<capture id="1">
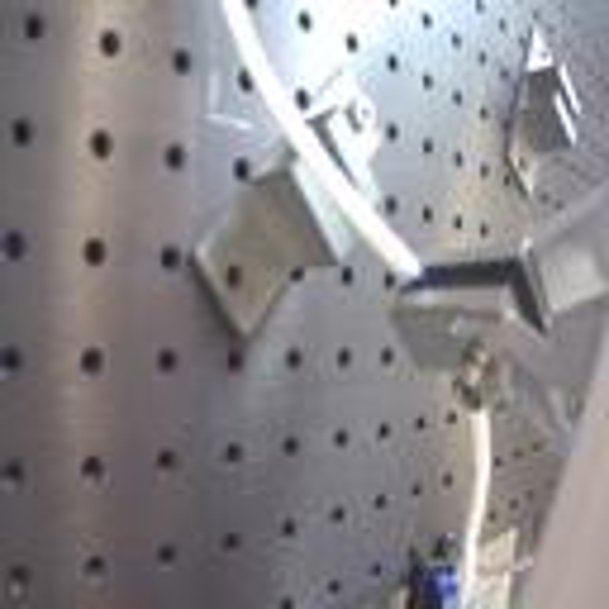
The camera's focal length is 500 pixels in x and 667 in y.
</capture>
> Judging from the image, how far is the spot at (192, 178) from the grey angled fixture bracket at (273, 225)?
Somewhere around 3.1 centimeters.
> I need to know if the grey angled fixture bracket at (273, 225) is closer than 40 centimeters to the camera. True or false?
True
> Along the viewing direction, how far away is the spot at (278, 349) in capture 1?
The camera is 17.9 centimeters from the spot at (278, 349) in capture 1.
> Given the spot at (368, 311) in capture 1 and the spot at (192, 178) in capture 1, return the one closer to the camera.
The spot at (192, 178) in capture 1 is closest.
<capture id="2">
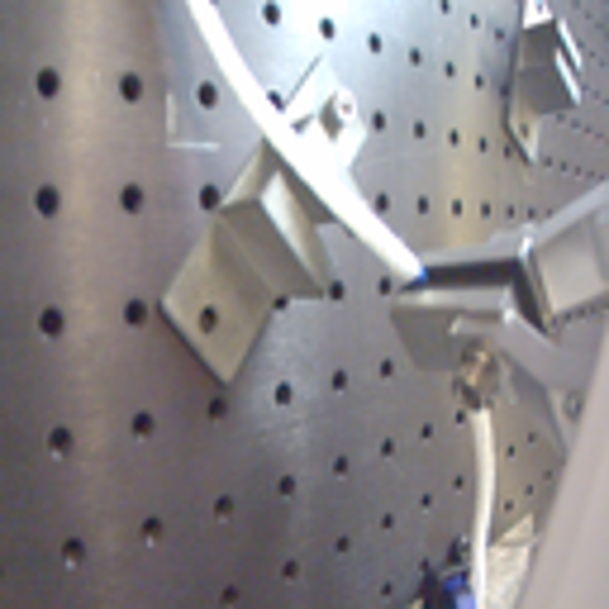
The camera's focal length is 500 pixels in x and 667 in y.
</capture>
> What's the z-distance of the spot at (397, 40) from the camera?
The camera is 19.7 centimeters from the spot at (397, 40).
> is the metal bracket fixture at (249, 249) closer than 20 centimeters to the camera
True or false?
True
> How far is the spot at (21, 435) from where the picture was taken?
11.7 centimeters, roughly.
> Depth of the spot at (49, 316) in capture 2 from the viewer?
The depth is 13.1 centimeters.
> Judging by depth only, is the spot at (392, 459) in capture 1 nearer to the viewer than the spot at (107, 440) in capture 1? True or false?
False
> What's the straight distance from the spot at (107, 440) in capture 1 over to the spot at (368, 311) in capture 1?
Estimated: 11.1 centimeters.
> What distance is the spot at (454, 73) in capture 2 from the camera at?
Roughly 22.2 centimeters.
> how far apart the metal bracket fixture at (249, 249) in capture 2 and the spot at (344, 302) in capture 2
They're about 4.6 centimeters apart.
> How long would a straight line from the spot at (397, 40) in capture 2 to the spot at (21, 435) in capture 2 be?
roughly 17.8 centimeters
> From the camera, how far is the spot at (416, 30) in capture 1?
Depth: 22.3 centimeters.
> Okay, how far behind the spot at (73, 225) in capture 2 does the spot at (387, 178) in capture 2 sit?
Depth difference is 7.0 centimeters.
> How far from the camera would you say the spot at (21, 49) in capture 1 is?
12.2 centimeters or so.
